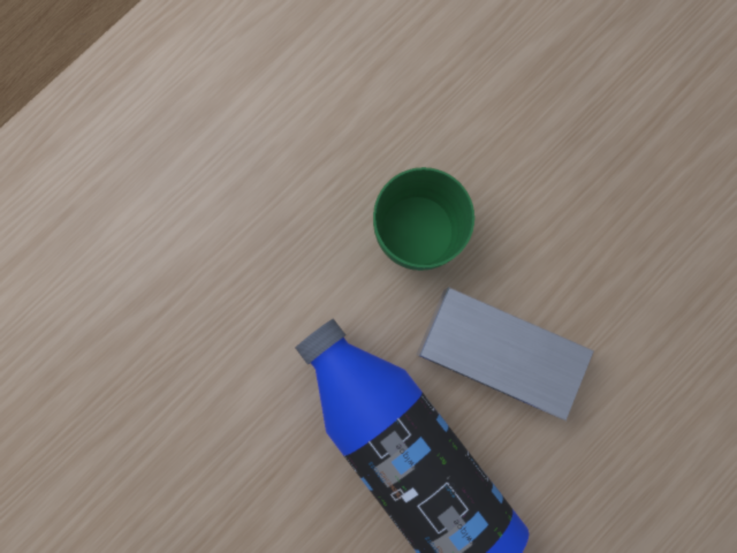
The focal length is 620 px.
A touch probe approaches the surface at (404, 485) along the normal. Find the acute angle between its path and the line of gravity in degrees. 19
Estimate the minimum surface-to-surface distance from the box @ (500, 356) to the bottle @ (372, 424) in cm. 1.3
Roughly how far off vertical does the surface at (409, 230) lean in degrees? 90
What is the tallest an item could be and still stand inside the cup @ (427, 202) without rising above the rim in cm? 4.8
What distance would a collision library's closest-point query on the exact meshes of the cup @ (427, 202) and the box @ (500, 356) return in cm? 1.4
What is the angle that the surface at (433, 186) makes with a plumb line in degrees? 7
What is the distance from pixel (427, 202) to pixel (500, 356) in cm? 11.4
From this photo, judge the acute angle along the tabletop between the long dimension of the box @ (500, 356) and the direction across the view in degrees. 24
